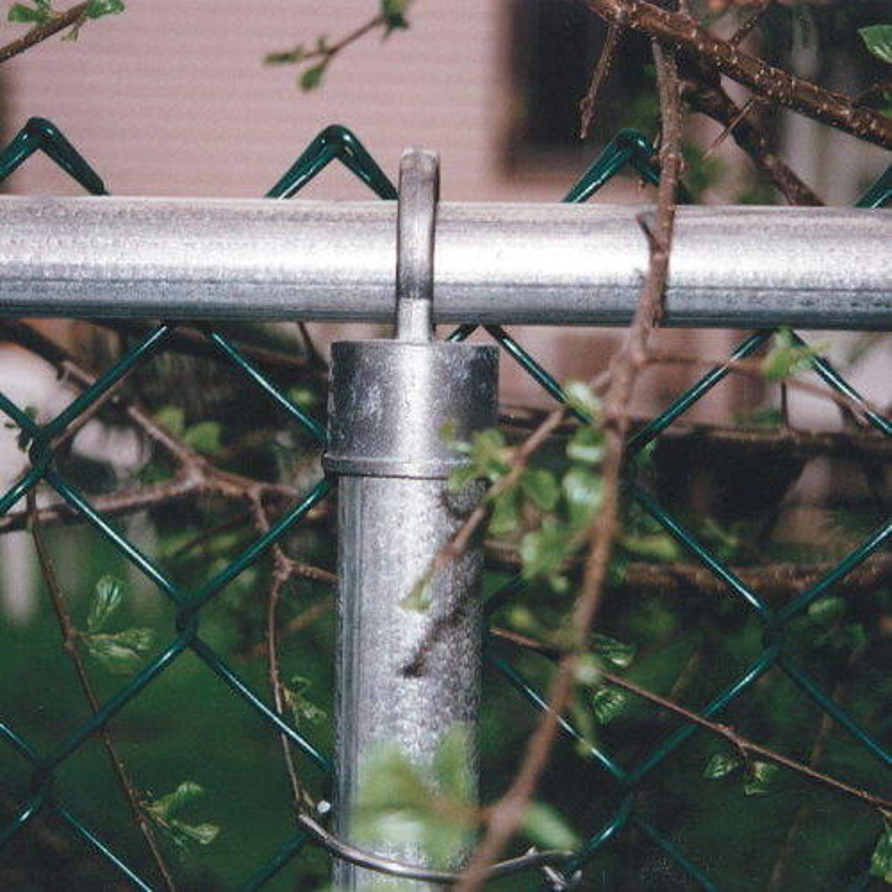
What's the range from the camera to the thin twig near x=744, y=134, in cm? 55.7 cm
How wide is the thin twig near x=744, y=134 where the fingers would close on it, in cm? 0.9 cm
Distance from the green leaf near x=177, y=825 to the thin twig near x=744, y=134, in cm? 31.9 cm
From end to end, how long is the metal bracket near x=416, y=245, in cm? 5.0 cm
